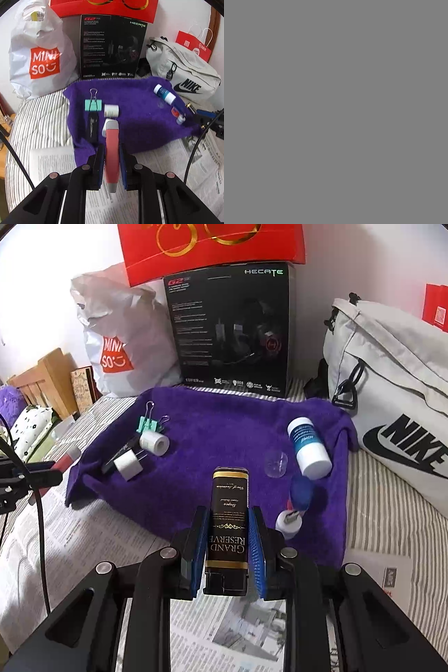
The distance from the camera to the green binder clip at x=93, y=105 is 25.8 cm.
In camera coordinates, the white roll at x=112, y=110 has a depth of 23.6 cm.
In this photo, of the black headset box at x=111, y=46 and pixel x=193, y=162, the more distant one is the black headset box at x=111, y=46.
